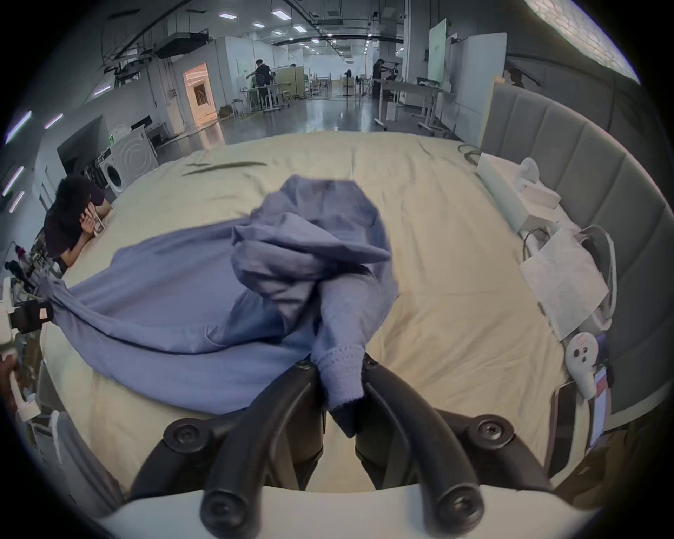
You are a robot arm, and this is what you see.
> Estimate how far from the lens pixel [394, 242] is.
30.2 centimeters
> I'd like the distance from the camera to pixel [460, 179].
44.1 centimeters
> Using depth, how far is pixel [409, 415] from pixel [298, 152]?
65.1 centimeters
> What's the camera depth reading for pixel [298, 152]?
53.9 centimeters
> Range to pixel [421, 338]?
21.4 centimeters
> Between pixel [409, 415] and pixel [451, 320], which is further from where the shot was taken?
Pixel [451, 320]
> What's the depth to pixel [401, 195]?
38.1 centimeters
